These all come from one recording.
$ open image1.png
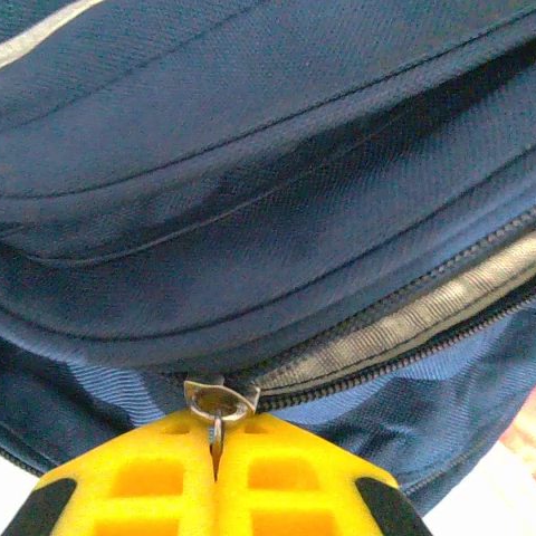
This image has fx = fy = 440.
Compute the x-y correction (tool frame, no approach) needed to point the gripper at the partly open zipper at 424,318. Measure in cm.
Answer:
Move 4.1 cm right and 2.6 cm up to align with the partly open zipper at 424,318.
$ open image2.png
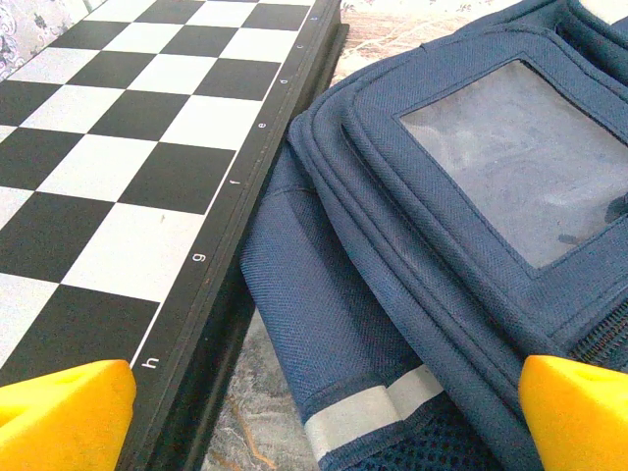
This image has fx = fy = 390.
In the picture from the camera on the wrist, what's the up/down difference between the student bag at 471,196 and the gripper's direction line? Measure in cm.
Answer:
2.5 cm up in the tool frame.
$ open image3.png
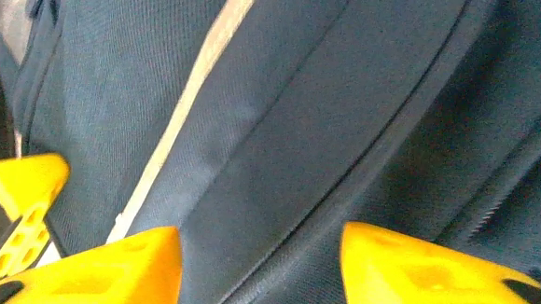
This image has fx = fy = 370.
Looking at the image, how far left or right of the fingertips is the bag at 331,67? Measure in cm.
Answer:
Close to 1.9 cm right.
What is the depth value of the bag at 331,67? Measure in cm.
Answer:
10.0 cm.
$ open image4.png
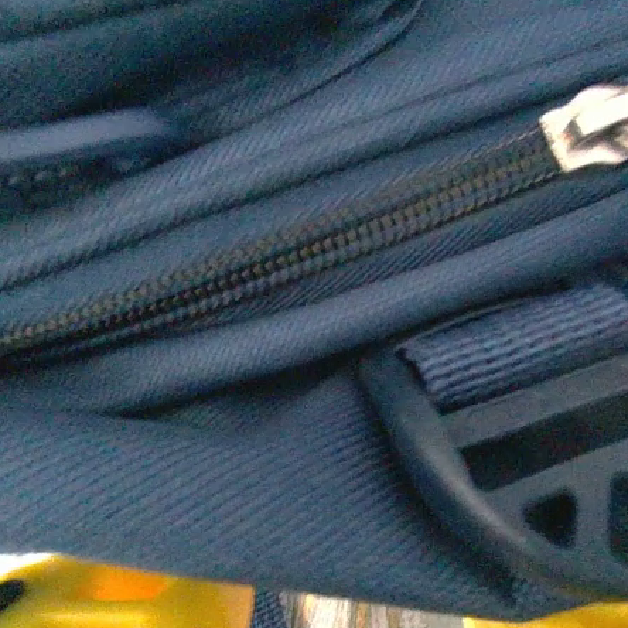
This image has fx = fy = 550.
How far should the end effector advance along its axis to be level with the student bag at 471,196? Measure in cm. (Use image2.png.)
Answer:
6.2 cm forward.
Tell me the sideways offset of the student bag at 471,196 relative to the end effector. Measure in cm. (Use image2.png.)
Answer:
My estimate is 5.3 cm right.
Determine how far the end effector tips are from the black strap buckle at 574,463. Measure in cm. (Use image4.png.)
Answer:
Something like 4.2 cm.
